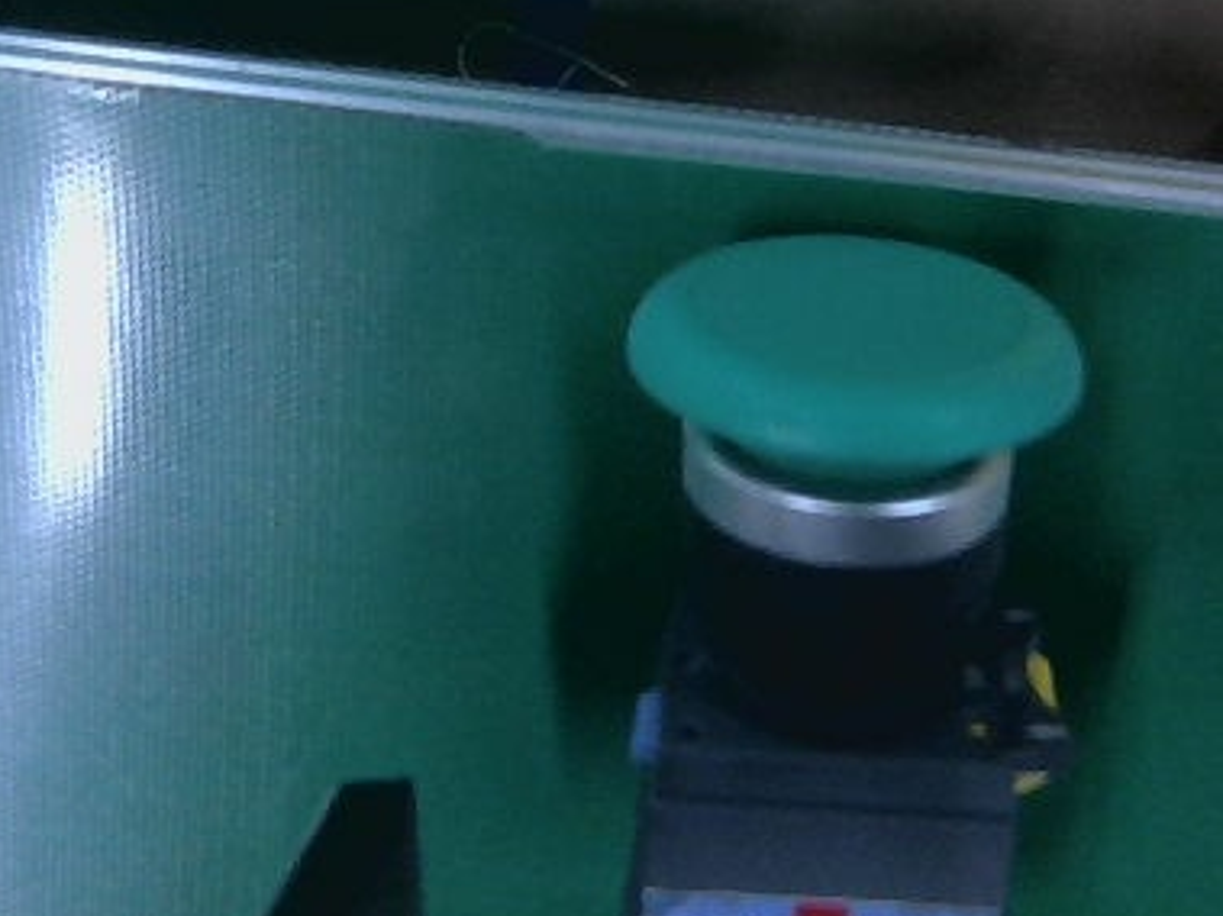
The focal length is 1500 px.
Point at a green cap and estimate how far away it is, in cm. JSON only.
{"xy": [850, 356], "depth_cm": 13.1}
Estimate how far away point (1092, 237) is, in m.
0.15
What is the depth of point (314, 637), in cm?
15.8
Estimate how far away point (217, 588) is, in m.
0.16
